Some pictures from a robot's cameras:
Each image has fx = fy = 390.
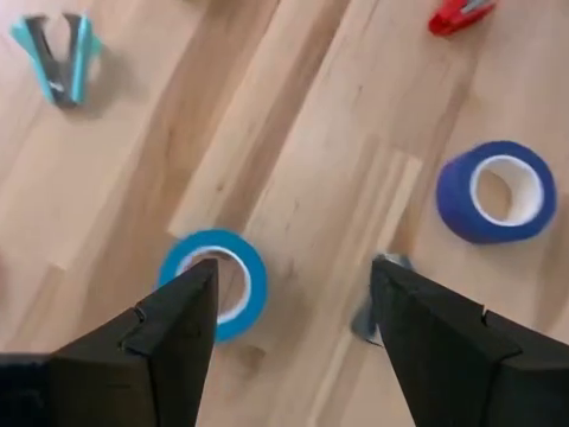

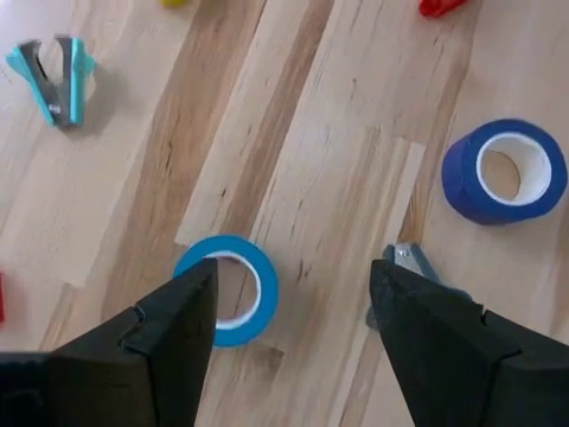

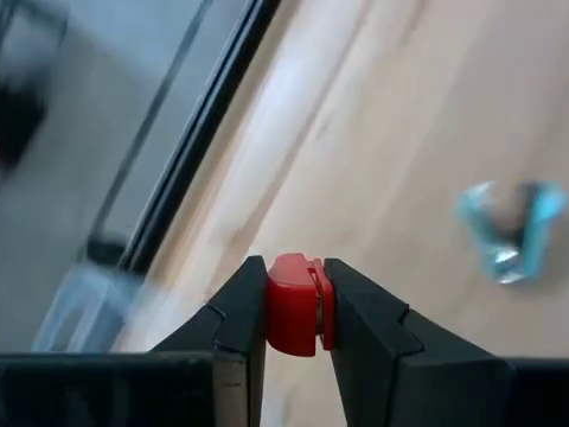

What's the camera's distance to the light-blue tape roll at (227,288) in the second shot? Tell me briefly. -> Somewhere near 0.238 meters.
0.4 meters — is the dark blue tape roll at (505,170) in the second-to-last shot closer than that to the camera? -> Yes.
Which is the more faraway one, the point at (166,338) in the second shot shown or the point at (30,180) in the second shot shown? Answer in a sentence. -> The farther one is the point at (30,180) in the second shot shown.
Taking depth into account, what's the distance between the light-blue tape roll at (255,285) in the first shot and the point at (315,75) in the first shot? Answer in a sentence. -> I'd say 0.148 meters.
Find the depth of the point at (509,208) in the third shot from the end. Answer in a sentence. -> It's roughly 0.259 meters from the lens.
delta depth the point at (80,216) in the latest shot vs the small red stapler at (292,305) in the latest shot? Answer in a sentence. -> The point at (80,216) in the latest shot is 1.789 meters farther back.
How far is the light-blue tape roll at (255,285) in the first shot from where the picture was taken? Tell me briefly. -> Around 0.215 meters.
